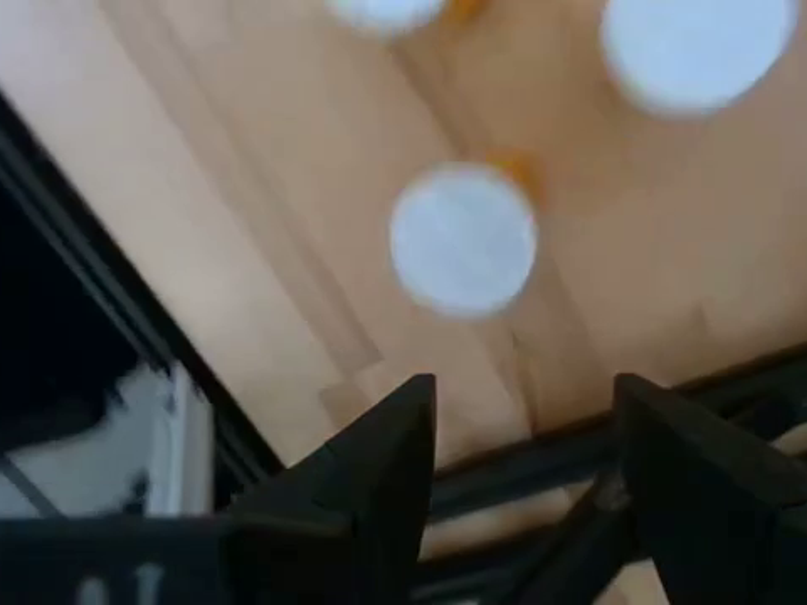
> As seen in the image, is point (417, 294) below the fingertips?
no
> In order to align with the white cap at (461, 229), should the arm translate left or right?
left
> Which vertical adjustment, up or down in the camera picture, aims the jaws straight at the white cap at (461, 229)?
up
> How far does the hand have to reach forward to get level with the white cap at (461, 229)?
4.9 cm
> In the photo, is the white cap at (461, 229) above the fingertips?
yes
